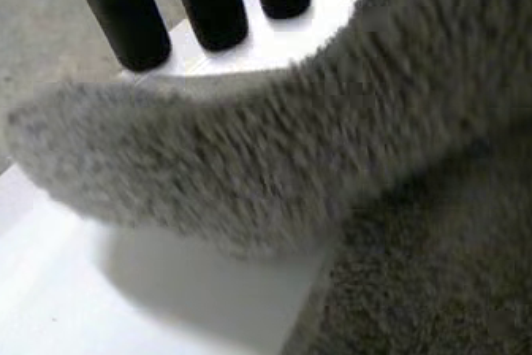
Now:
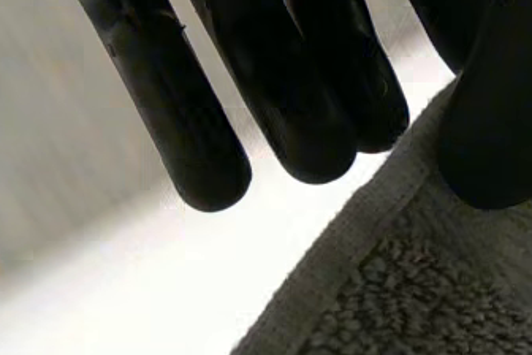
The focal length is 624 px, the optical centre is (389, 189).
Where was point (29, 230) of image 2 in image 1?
out of view
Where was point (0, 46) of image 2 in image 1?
out of view
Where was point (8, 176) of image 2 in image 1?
out of view
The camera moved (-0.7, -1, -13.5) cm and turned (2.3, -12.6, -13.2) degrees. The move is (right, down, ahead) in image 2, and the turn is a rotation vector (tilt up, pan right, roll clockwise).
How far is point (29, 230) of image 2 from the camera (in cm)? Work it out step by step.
Match in image 1: out of view, so can't triangulate
Depth by eye ≈ 63.3 cm
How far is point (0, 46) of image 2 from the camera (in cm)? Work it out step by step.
Match in image 1: out of view, so can't triangulate
Depth by eye ≈ 58.3 cm
